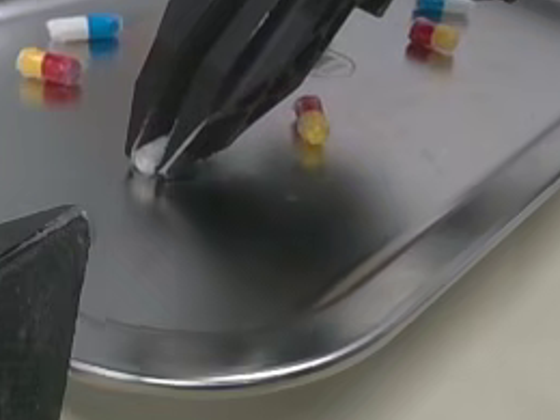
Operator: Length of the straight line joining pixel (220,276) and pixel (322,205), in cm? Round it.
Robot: roughly 4 cm
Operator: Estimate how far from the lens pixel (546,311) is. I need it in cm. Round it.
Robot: Approximately 18 cm.
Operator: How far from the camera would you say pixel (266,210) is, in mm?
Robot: Estimated at 207 mm.
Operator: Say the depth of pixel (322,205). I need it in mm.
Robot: It's roughly 210 mm from the lens.
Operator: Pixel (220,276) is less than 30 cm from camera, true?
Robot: Yes.
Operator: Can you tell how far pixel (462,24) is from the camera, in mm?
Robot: Looks like 310 mm.
